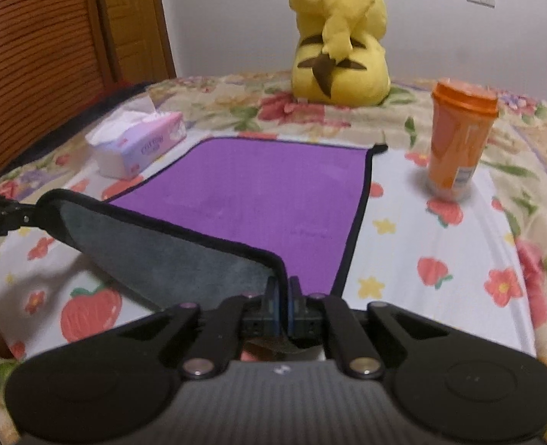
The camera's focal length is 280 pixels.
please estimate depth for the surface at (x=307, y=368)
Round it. around 0.06 metres
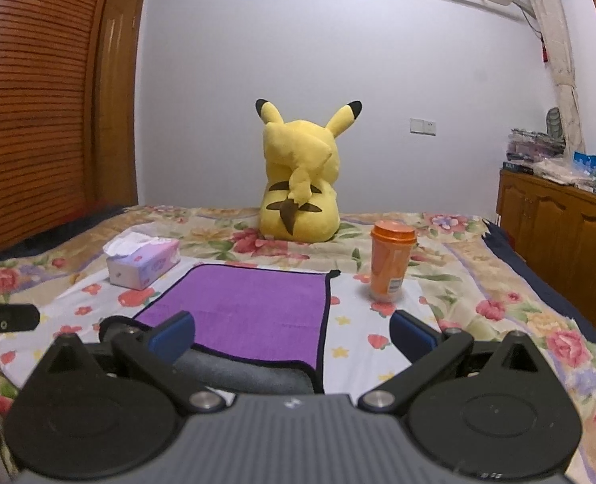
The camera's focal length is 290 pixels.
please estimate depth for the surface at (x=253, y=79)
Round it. around 1.64 metres
